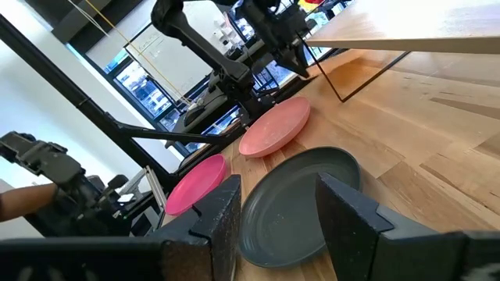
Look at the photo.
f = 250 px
For alignment with the charcoal plate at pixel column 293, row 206, the direction of travel is right.
Along the tool axis, the charcoal plate sits beyond the tool tip by 21 cm.
In gripper coordinates, the vertical delta from the gripper's pointing axis to the charcoal plate is 16 cm down.
